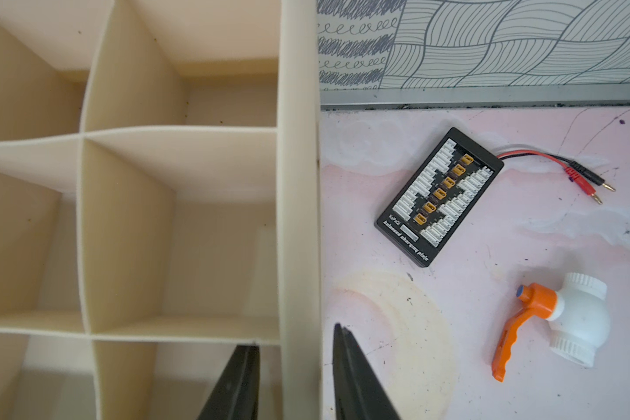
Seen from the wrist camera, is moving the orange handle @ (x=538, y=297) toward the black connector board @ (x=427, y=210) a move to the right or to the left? Left
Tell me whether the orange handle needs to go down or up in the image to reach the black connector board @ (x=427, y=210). Up
